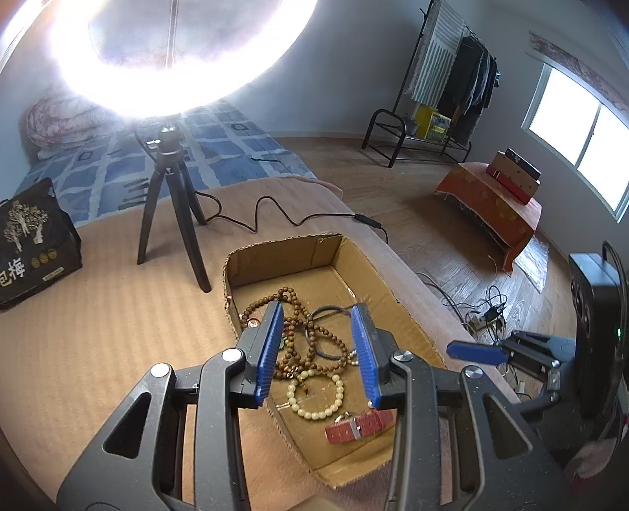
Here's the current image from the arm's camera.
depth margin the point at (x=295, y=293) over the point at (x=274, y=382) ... 61 millimeters
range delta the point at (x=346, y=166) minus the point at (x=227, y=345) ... 1234 millimeters
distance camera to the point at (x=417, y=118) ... 1699 millimeters
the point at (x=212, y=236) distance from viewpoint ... 362 millimeters
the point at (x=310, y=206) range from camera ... 475 millimeters
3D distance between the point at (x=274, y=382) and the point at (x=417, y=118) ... 2124 millimeters
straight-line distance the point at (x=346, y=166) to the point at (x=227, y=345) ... 1417 millimeters
